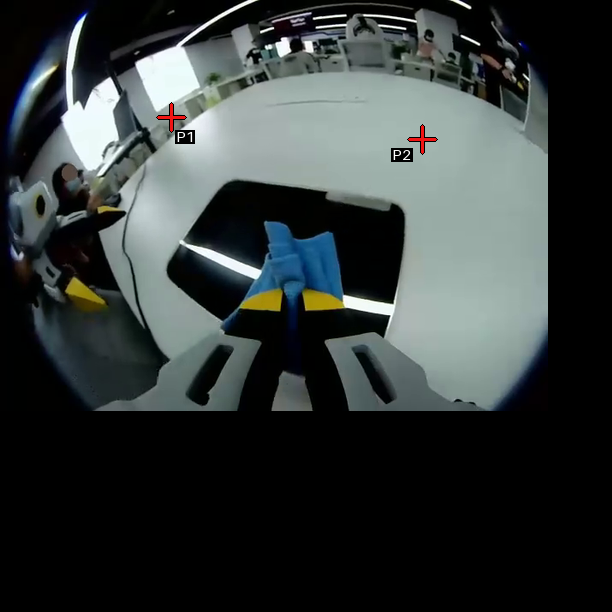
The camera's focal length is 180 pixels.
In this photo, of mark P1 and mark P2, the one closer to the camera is mark P2.
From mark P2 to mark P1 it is 516 cm.
